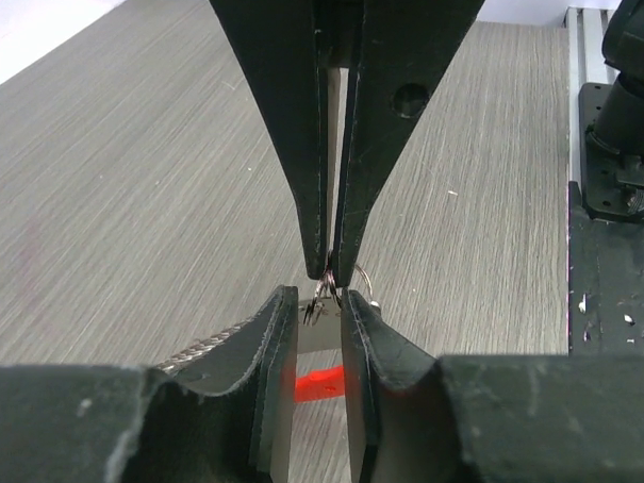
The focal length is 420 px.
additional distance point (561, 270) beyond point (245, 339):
21.4 cm
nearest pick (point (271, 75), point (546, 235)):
point (271, 75)
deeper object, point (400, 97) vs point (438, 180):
point (438, 180)
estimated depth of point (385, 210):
36.2 cm
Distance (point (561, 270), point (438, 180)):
12.9 cm
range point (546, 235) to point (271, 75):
30.8 cm
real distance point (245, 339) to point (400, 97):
6.5 cm
